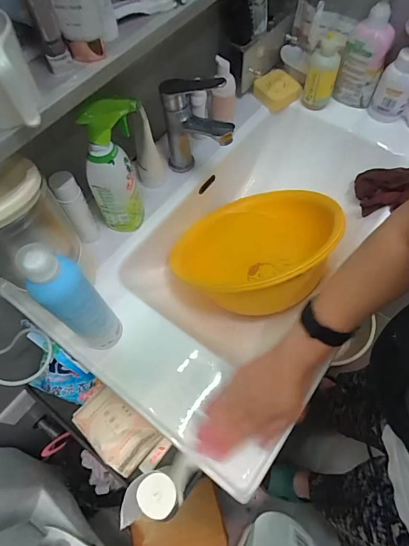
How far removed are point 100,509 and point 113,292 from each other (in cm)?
66.3

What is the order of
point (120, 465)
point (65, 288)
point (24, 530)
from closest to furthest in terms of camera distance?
point (65, 288), point (120, 465), point (24, 530)

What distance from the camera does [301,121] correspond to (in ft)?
2.71

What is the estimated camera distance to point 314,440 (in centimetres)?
118.5

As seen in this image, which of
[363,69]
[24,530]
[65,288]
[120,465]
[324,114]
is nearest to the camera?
[65,288]

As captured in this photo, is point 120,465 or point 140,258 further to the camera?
point 140,258

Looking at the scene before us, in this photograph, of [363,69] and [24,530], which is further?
[363,69]

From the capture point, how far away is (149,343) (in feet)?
1.85

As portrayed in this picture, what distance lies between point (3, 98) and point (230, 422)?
1.456ft

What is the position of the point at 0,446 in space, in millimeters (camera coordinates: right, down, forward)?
(-484, 411, 858)

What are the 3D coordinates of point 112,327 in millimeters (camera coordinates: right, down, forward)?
(-135, 80, 534)

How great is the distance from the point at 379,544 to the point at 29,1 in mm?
803

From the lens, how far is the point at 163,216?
0.71 metres

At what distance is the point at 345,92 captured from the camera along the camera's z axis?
78.6cm

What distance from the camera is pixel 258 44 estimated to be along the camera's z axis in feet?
2.45

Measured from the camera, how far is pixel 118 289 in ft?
1.95

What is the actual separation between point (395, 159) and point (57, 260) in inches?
30.07

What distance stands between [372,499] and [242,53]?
0.84 m

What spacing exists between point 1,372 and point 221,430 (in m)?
0.53

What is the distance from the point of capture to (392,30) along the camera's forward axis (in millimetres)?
684

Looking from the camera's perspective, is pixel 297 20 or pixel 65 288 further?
pixel 297 20

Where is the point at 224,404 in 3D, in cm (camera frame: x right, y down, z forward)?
(2.8, 18.0, 49.6)

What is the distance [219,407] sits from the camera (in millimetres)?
498
